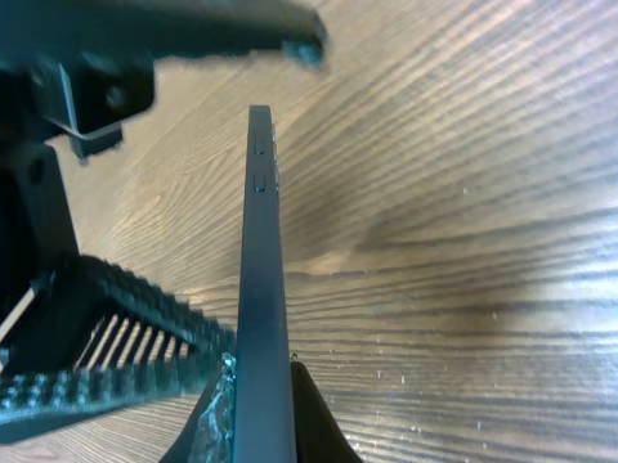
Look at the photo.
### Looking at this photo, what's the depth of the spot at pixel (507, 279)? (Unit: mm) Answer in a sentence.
In camera coordinates, the spot at pixel (507, 279) has a depth of 170 millimeters.

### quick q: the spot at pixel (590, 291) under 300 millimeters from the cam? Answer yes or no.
Yes.

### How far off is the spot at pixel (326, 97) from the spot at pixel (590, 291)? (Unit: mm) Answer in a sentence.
From the spot at pixel (590, 291) to the spot at pixel (326, 97) it is 197 millimeters.

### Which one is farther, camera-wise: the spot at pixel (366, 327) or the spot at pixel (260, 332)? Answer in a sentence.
Between the spot at pixel (366, 327) and the spot at pixel (260, 332), the object deeper in the scene is the spot at pixel (366, 327).

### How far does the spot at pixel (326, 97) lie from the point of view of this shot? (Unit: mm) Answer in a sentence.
The spot at pixel (326, 97) has a depth from the camera of 288 millimeters.

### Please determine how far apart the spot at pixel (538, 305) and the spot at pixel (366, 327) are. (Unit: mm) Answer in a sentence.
The vector from the spot at pixel (538, 305) to the spot at pixel (366, 327) has a length of 78 millimeters.

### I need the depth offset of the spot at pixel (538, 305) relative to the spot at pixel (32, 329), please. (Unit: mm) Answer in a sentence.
The front-to-back separation from the spot at pixel (32, 329) back to the spot at pixel (538, 305) is 33 millimeters.

